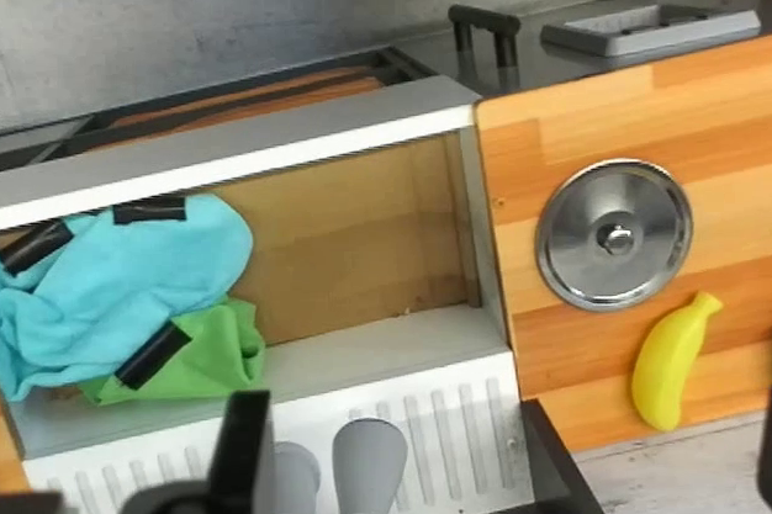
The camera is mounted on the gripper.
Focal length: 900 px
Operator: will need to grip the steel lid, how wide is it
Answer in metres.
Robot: Something like 0.100m.
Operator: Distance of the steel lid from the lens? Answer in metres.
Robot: Maybe 0.562m.
